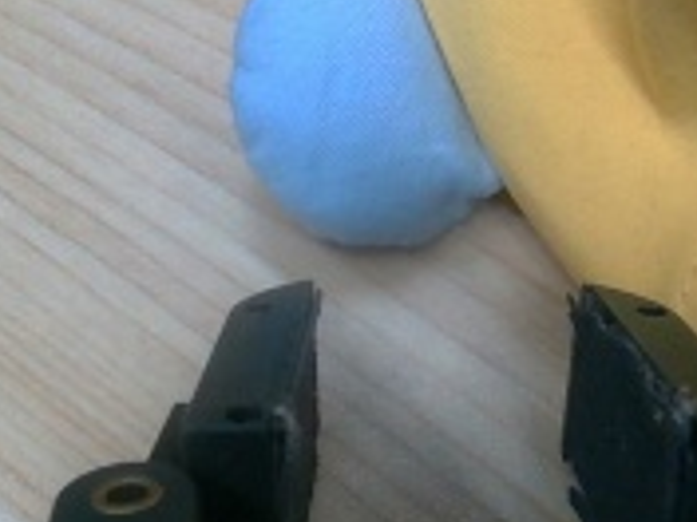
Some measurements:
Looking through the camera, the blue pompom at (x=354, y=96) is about 0.109 m away.
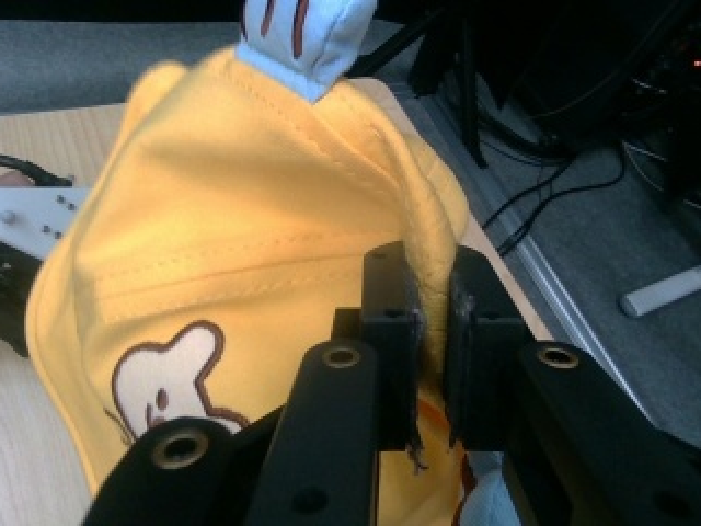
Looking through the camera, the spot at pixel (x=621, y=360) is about 1.235 m away.
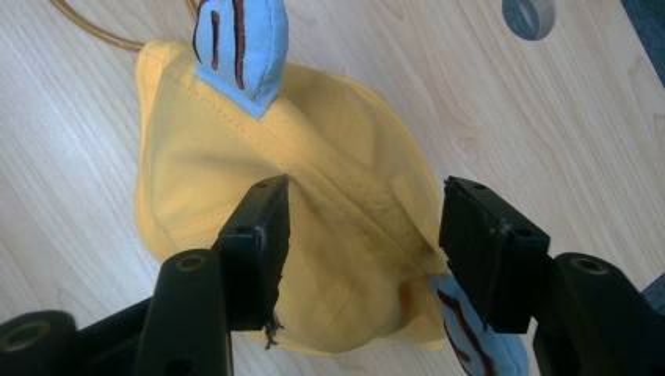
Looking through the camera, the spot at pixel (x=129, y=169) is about 0.213 m away.
